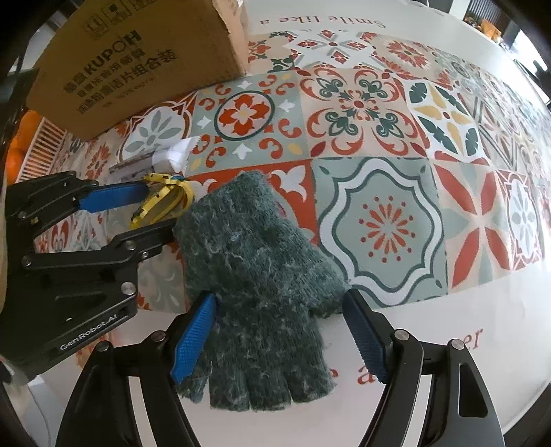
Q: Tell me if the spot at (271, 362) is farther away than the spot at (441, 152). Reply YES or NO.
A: NO
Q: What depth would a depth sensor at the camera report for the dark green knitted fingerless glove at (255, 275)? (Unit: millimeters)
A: 101 mm
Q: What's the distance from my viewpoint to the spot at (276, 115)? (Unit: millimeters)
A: 141 mm
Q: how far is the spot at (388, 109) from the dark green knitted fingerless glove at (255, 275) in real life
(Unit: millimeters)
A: 159 mm
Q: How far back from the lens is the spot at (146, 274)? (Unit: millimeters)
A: 140 mm
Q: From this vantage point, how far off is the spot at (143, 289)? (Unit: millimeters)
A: 139 mm
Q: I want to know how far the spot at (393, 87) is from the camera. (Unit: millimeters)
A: 133 mm
